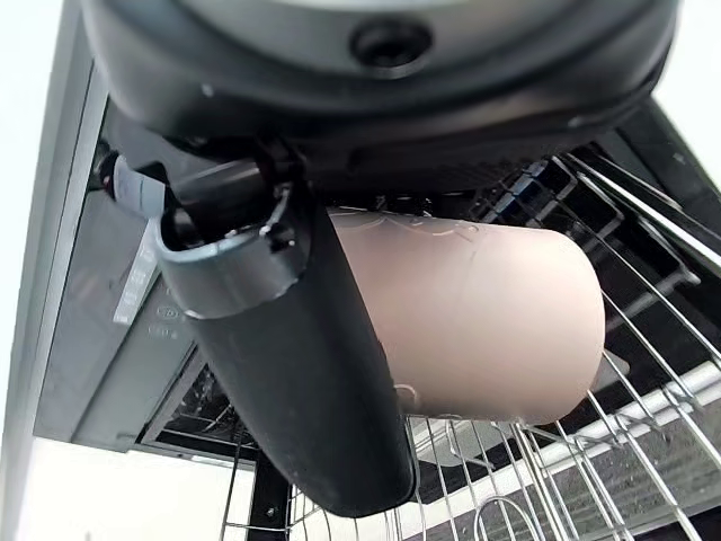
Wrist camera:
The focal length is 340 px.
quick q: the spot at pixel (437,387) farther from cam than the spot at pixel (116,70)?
yes

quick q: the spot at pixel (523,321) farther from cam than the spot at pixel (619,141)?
no

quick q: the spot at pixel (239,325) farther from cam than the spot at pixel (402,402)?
no

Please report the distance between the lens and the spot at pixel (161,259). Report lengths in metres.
about 0.063 metres

